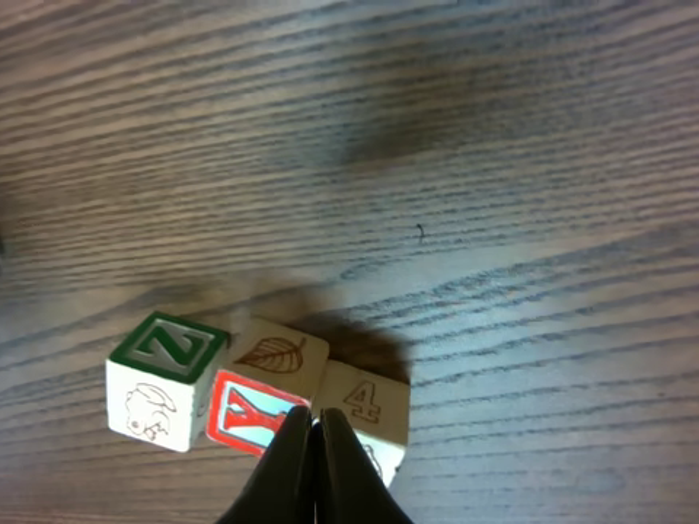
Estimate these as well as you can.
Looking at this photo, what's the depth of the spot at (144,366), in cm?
14.3

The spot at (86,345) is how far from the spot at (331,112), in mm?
134

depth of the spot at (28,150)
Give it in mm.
148

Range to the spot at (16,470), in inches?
8.8

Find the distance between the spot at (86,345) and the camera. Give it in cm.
18.1

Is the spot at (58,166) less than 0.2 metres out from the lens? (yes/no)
yes

